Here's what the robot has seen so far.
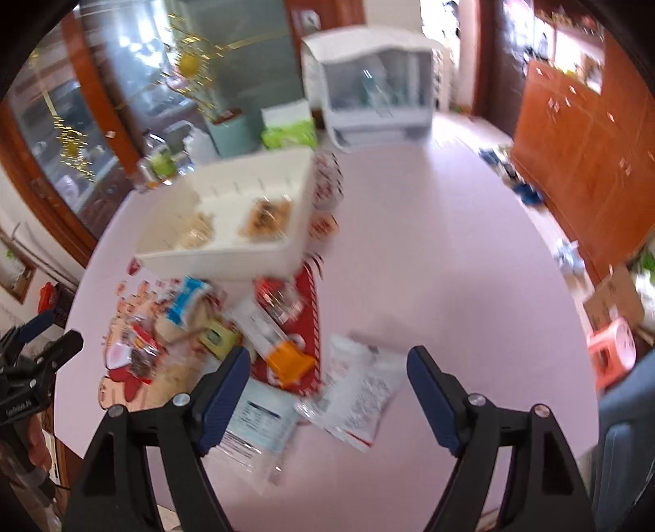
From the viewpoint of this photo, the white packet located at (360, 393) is 218 millimeters away.
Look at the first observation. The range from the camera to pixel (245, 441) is 220 millimeters.
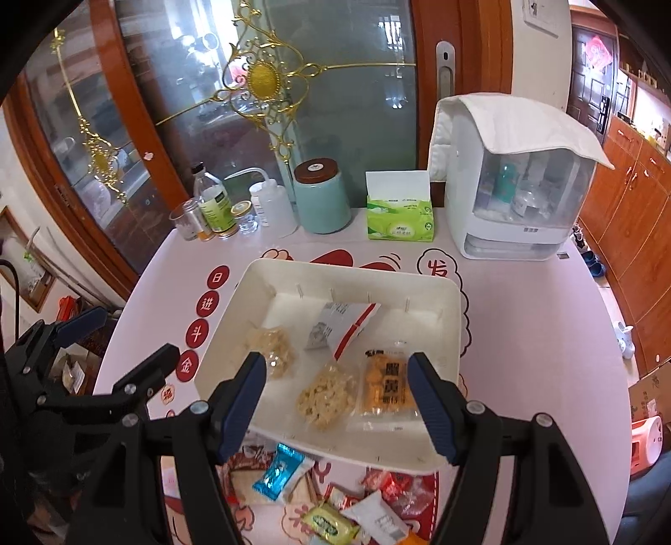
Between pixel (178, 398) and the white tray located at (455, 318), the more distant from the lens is pixel (178, 398).
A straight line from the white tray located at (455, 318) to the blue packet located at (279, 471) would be 287 millimeters long.
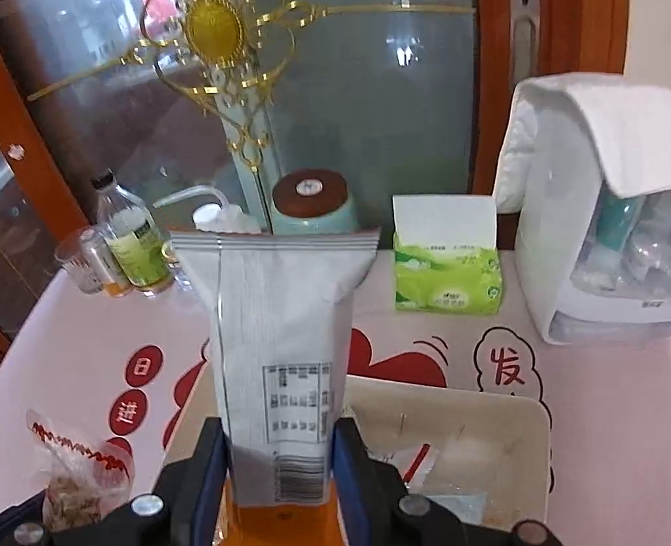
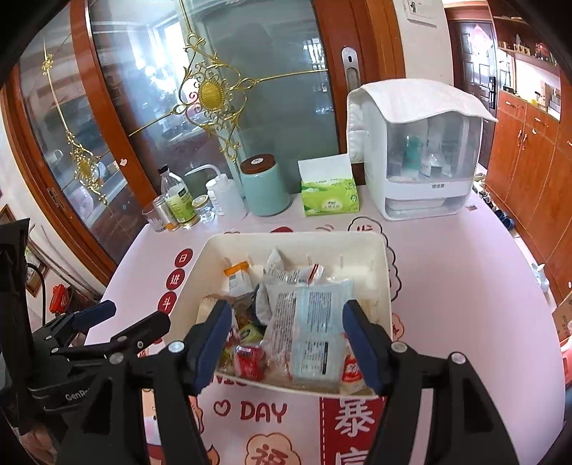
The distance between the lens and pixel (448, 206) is 403 millimeters.
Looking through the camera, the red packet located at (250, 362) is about 226 millimeters away.
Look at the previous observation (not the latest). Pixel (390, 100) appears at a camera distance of 452 millimeters.
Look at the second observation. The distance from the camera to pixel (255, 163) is 523 millimeters.
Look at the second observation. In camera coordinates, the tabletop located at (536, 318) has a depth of 343 millimeters.
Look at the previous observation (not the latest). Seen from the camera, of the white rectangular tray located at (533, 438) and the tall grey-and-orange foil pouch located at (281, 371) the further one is the white rectangular tray.
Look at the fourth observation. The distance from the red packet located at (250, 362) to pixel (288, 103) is 538 millimeters.
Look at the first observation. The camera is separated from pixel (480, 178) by 438 millimeters.
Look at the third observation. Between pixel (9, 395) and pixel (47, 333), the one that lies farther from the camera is pixel (47, 333).
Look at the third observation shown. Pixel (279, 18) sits 377 millimeters from the camera.
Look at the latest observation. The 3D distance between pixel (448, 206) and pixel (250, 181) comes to 473 millimeters.
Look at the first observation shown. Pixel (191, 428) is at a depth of 62 millimeters.
